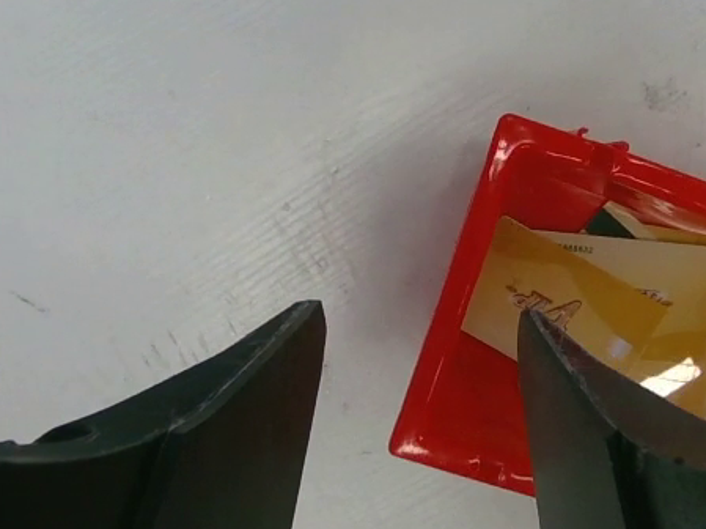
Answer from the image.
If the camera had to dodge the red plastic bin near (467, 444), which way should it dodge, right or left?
left
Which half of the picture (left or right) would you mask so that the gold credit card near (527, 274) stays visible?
left
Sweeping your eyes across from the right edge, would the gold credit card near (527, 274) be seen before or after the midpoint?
before
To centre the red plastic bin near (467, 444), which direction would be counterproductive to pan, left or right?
left
